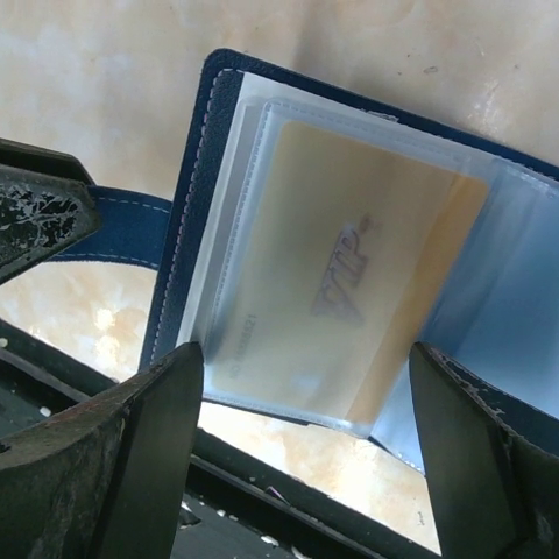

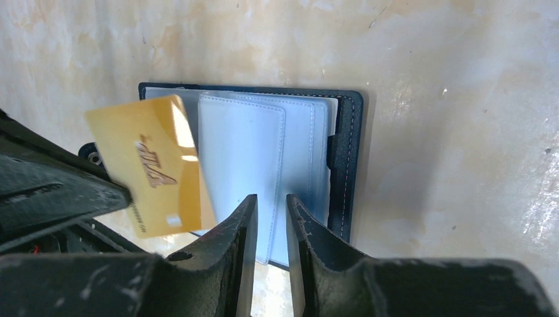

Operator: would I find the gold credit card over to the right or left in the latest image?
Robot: left
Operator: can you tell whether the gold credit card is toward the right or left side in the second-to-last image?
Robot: right
